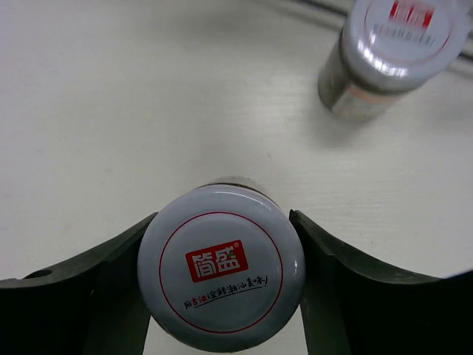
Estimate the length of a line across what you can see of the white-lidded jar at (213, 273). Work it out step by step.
Actual span ≈ 5.5 cm
Edge pixels: (148, 308), (294, 230)
Apparent span = √((294 − 148)² + (308 − 230)²) = 166 px
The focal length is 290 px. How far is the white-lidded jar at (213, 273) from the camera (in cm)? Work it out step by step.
Distance = focal length × actual span ÷ apparent span = 290 × 5.5 ÷ 166 = 9.6 cm
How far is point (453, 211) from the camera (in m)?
0.233
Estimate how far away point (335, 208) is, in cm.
24.1
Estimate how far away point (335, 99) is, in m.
0.220
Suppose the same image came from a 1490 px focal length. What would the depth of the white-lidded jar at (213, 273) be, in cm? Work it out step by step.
Distance = focal length × actual span ÷ apparent span = 1490 × 5.5 ÷ 166 = 49.4 cm
